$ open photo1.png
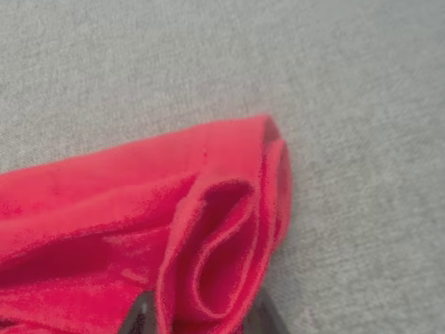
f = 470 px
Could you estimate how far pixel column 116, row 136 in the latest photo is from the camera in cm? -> 13.8 cm
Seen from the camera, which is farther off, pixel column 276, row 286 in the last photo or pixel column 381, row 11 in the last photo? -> pixel column 381, row 11 in the last photo
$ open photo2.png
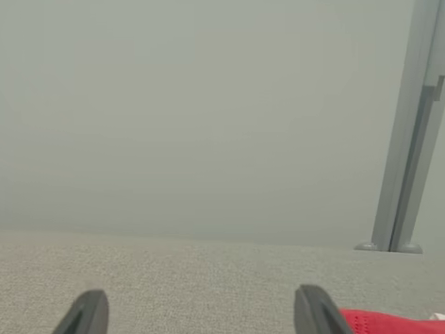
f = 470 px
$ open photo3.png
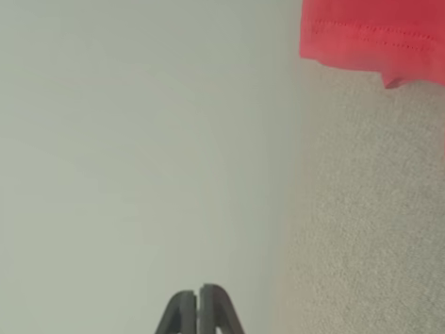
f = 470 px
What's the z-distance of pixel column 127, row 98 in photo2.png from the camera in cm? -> 72.4 cm
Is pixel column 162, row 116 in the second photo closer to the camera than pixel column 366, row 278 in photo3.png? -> no
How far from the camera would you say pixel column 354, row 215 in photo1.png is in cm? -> 10.2 cm
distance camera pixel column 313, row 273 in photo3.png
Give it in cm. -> 34.4 cm
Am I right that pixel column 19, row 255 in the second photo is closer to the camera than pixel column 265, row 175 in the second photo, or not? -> yes
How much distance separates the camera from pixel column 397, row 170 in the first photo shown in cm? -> 10.6 cm
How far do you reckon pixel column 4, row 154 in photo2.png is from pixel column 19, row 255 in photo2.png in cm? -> 39.9 cm
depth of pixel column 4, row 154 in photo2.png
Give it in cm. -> 76.2 cm
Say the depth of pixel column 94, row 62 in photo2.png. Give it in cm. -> 70.7 cm
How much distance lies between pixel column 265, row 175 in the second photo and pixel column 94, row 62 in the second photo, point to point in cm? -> 30.6 cm
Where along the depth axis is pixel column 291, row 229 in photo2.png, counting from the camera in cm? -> 78.4 cm
